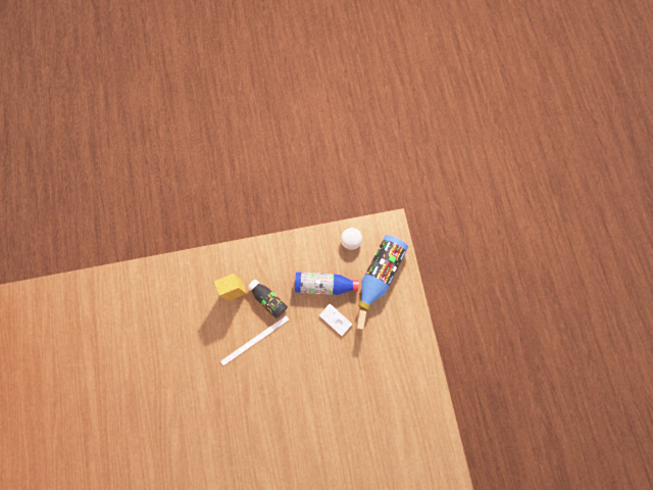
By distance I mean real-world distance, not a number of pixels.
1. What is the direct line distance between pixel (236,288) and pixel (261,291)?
8.9 cm
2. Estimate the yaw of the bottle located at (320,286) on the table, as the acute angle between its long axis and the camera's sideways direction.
3°
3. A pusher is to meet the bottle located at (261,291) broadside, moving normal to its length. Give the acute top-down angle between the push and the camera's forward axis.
43°
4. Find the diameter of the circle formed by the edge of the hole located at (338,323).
2.0 cm
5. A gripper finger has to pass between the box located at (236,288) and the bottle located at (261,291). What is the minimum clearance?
1.0 cm
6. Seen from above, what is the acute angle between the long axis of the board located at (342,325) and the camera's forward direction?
50°
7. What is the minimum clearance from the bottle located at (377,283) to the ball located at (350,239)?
4.6 cm
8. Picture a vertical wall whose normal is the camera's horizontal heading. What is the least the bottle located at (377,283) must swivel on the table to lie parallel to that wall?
62°
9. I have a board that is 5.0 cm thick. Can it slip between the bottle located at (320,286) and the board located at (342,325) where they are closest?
No
